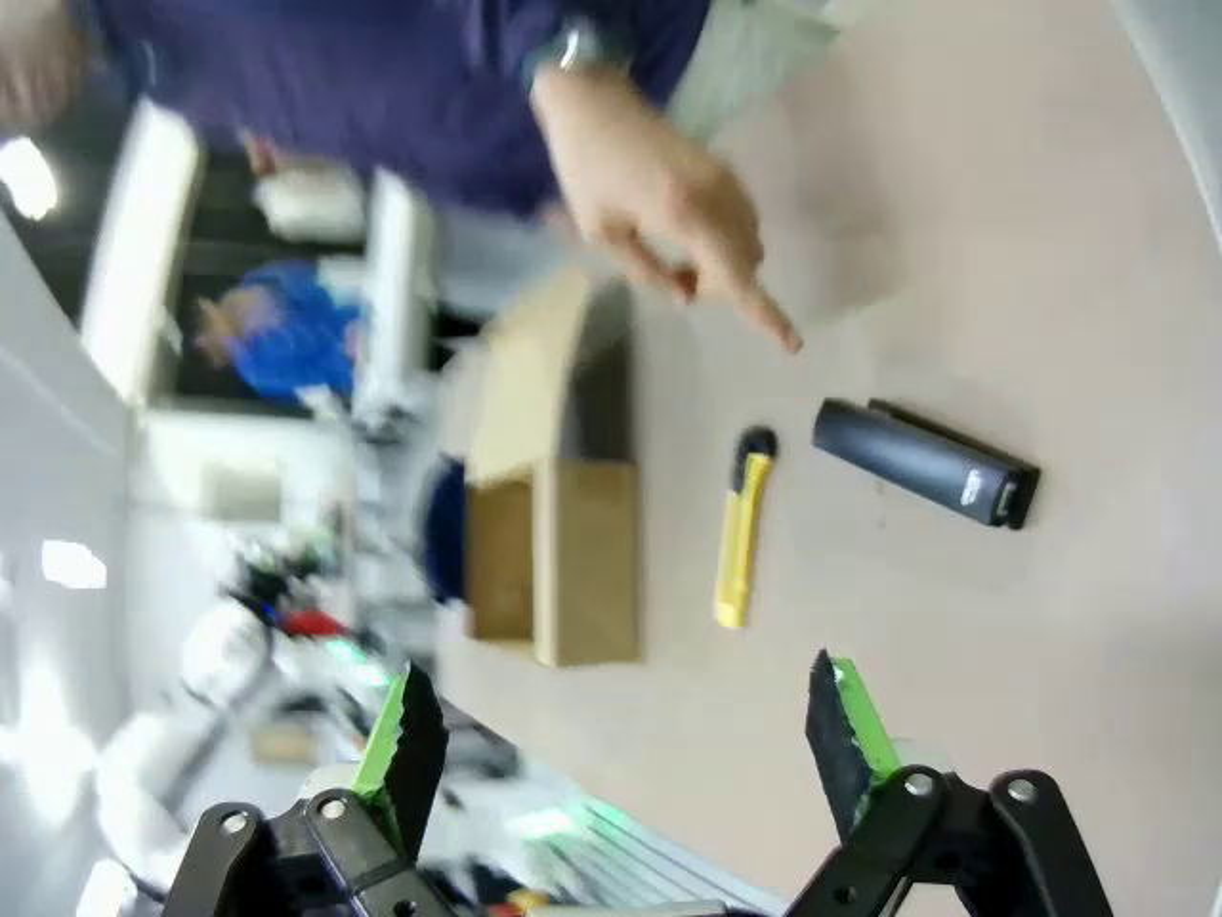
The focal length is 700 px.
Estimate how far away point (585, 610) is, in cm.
58.7
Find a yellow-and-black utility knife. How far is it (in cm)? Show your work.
Position in the image: (741, 541)
Edges: (725, 625), (759, 427)
Apparent span = sqrt((759 - 725)^2 + (625 - 427)^2) = 201 px
Actual span ≈ 14.5 cm
Distance from the camera = focal length * actual span / apparent span = 700 * 14.5 / 201 = 50.5 cm
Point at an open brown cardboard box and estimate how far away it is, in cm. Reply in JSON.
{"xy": [550, 553], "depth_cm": 57.8}
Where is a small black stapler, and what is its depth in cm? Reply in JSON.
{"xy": [927, 465], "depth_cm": 31.6}
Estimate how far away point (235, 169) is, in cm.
553.1
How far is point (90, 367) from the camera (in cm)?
373.9
